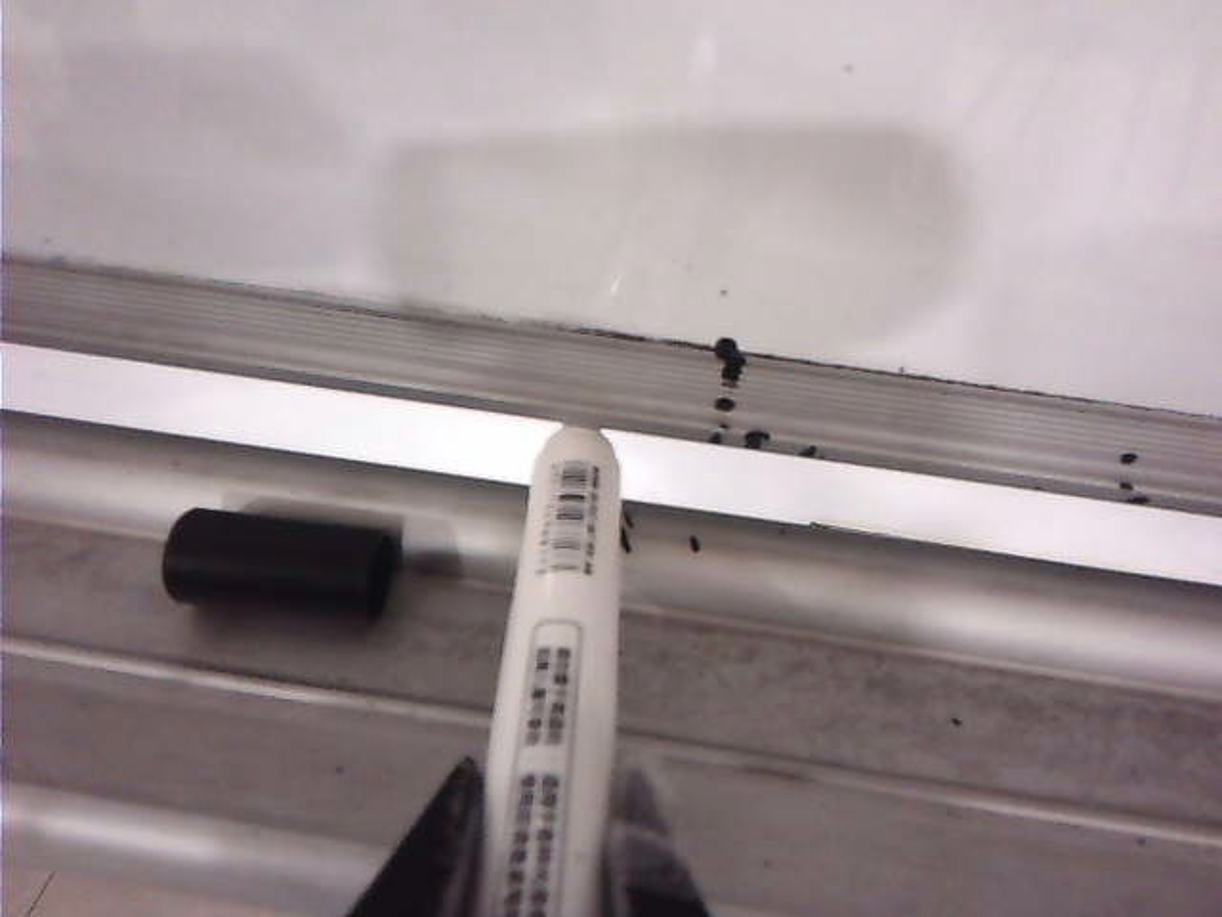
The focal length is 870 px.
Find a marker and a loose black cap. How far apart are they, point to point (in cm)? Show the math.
Marker: at (556, 650), depth ≈ 10.7 cm
Loose black cap: at (283, 560), depth ≈ 13.5 cm
Offset in the image plane ≈ 4.5 cm
Depth offset = 13.5 - 10.7 = 2.8 cm
Total distance = √(offset in the image plane² + depth offset²) = √(4.5² + 2.8²) = 5.3 cm
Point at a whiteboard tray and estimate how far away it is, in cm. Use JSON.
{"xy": [860, 669], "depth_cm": 13.9}
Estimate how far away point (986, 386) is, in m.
0.132
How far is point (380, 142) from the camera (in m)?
0.117
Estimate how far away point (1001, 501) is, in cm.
14.1
